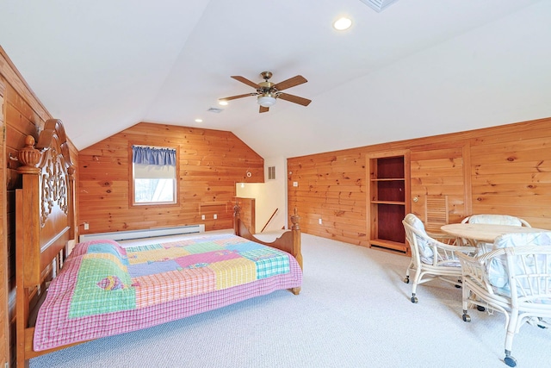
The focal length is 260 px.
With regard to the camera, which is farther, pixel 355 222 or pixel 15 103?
pixel 355 222

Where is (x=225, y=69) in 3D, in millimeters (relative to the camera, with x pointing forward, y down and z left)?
(3336, -1466, 634)

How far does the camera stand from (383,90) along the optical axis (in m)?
3.75

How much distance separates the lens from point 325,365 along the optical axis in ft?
5.96

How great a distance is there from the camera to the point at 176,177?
6434 millimetres

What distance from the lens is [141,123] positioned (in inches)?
236

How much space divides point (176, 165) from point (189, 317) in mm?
4546

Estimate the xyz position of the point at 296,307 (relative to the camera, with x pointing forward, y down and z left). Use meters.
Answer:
(2.69, 1.27, -0.22)

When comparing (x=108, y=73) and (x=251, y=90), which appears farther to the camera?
(x=251, y=90)

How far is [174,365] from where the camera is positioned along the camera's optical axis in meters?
1.84

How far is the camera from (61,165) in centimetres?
256

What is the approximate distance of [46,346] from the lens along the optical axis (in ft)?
5.58

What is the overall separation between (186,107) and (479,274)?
4905mm

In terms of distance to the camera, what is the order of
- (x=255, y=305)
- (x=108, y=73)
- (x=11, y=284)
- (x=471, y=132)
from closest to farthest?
(x=11, y=284) → (x=108, y=73) → (x=255, y=305) → (x=471, y=132)

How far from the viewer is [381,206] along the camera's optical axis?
17.9 ft

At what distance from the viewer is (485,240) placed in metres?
2.40

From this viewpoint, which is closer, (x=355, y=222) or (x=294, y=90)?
(x=294, y=90)

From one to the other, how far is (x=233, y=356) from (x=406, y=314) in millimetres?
1690

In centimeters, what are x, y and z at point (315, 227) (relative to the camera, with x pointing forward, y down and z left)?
(643, 108, -99)

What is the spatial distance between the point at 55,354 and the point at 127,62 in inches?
93.6

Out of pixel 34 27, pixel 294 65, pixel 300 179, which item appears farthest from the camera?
pixel 300 179

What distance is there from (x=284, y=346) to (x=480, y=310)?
203cm

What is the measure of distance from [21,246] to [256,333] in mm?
1770
